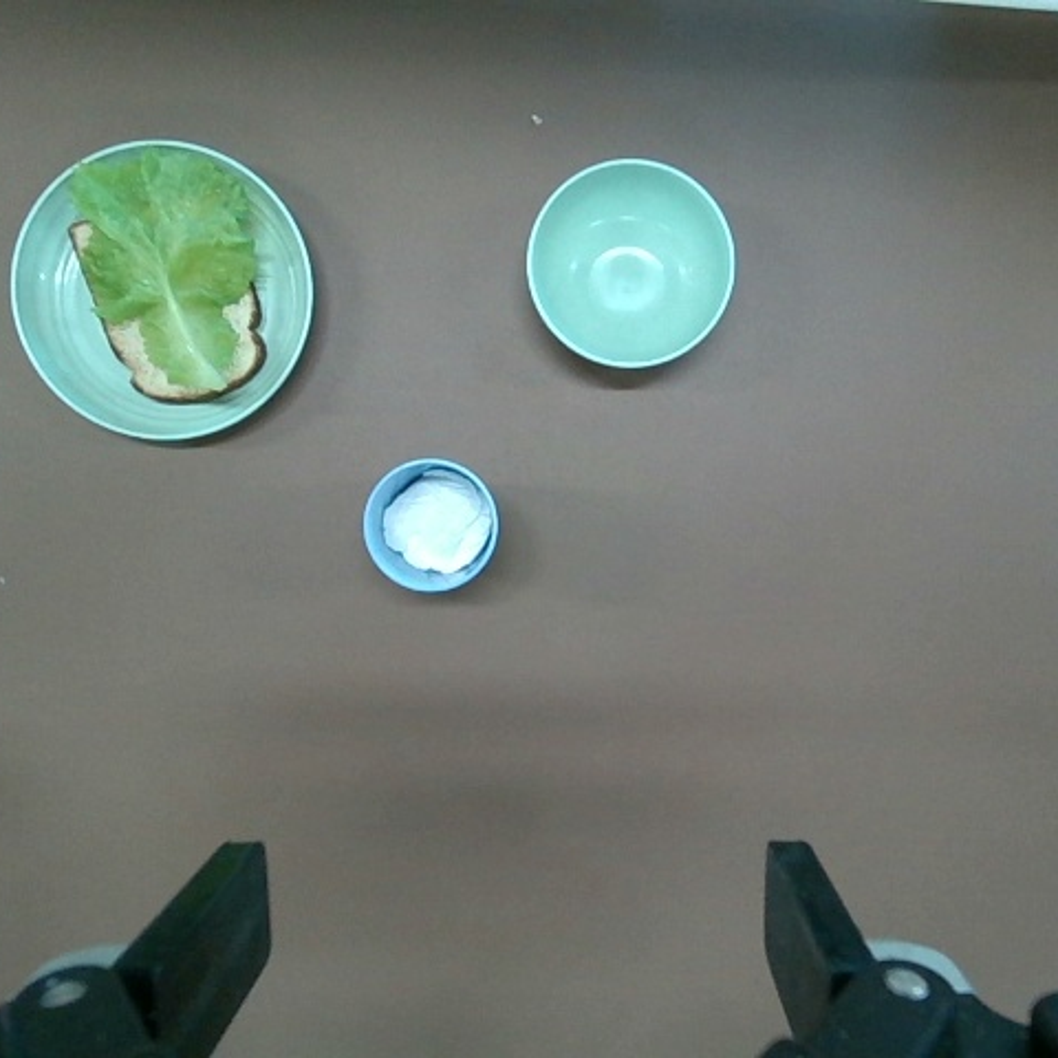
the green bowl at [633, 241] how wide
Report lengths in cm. 13.6 cm
